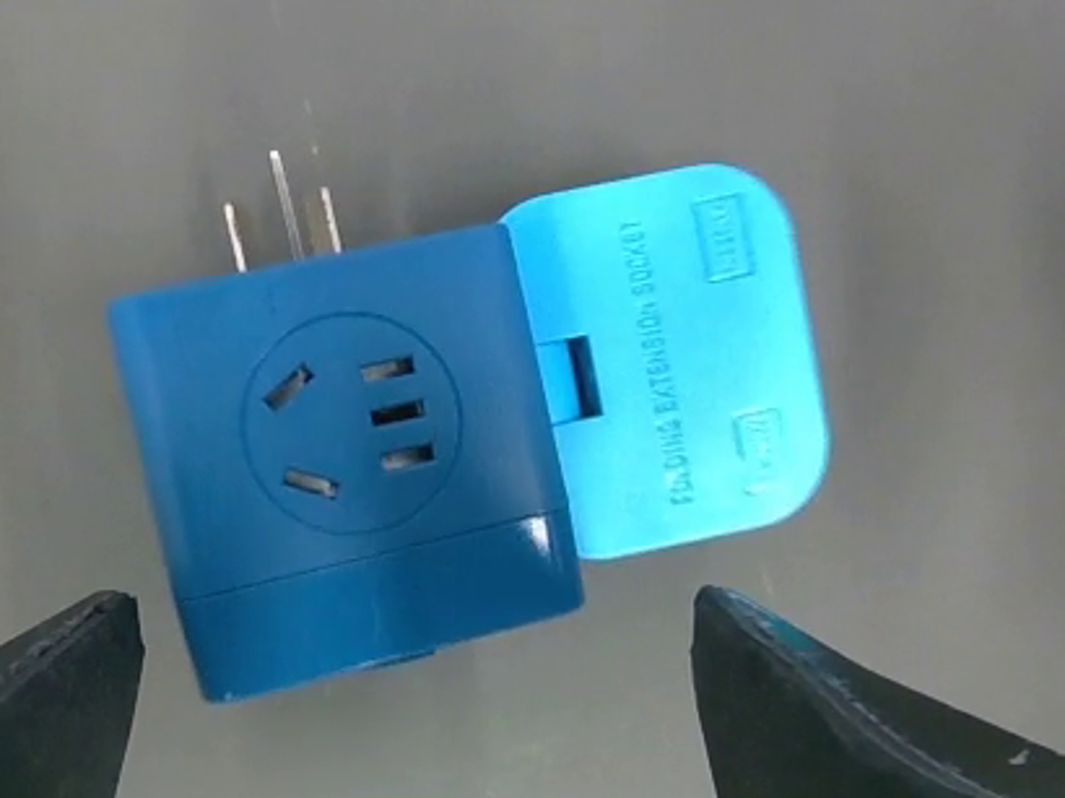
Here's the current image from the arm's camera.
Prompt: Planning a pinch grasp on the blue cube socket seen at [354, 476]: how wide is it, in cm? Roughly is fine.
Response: 6cm.

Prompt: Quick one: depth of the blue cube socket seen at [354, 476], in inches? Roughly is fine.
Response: 6in.

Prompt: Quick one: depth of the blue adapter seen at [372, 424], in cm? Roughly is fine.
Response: 15cm.

